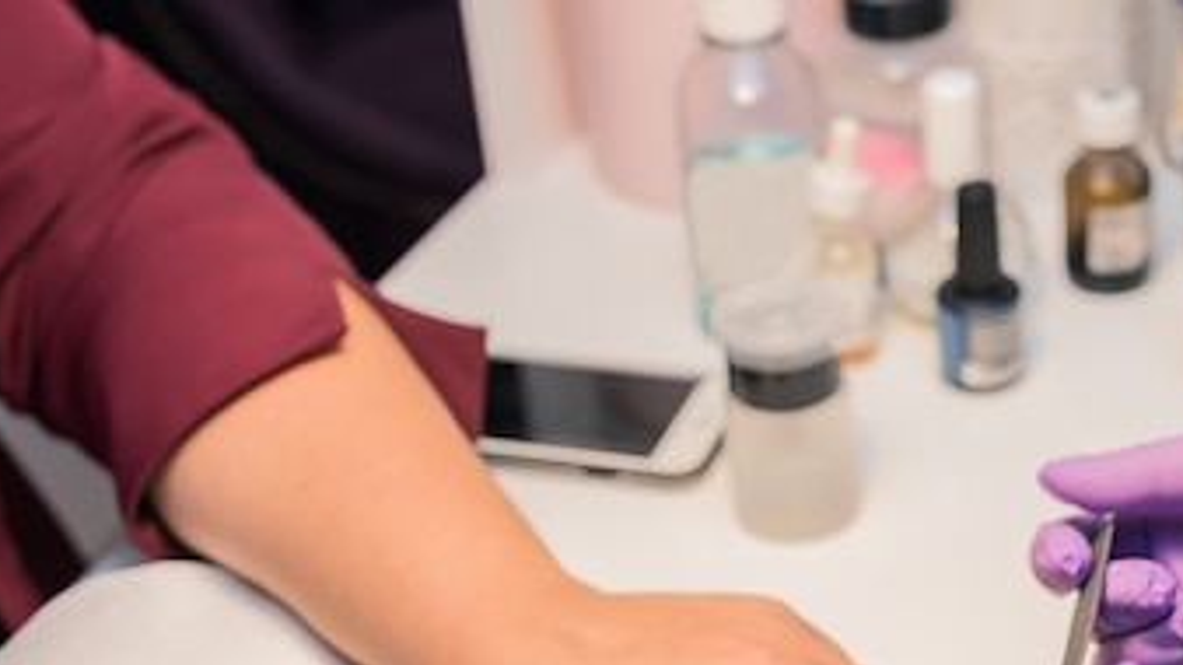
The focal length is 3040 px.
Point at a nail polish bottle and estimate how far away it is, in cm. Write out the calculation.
Pixel: (978, 302)
Edges: (978, 183), (981, 390)
Size in pixels = sqrt((981 - 978)^2 + (390 - 183)^2) = 207 px
True size: about 7.6 cm
Depth = focal length * true size / size in pixels = 3040 * 7.6 / 207 = 111.6 cm
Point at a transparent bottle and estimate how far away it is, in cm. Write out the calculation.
Pixel: (785, 411)
Edges: (768, 281), (803, 537)
Size in pixels = sqrt((803 - 768)^2 + (537 - 281)^2) = 258 px
True size: about 8.9 cm
Depth = focal length * true size / size in pixels = 3040 * 8.9 / 258 = 104.9 cm
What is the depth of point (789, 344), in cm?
103.2
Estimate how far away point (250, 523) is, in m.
0.984
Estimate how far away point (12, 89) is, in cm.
102.8
